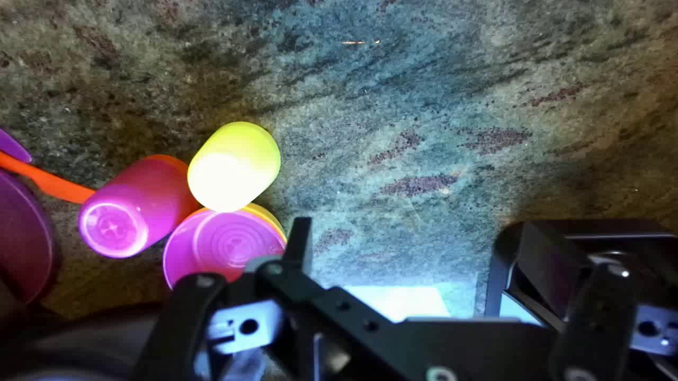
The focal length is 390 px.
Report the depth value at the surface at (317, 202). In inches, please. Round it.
About 17 in
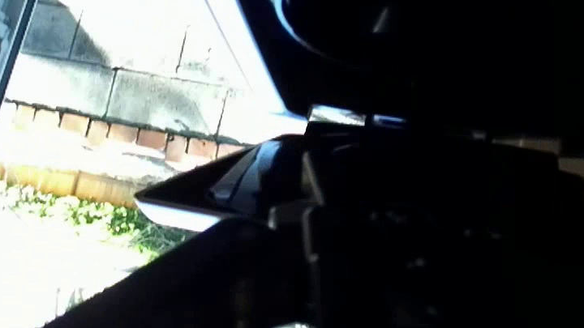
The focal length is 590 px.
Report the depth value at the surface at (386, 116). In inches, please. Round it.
About 14 in
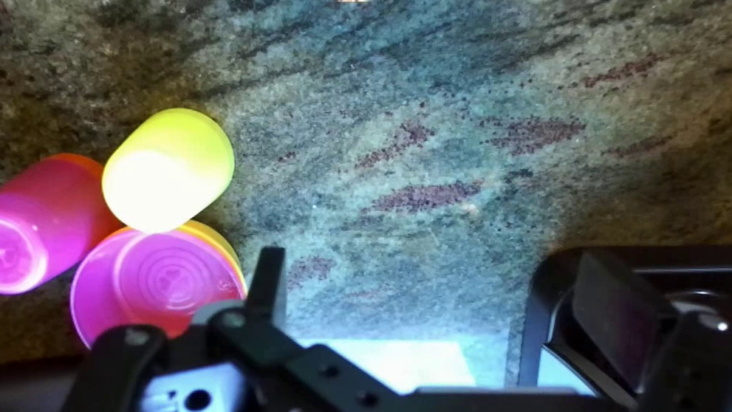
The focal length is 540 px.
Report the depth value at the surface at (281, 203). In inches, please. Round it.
About 16 in
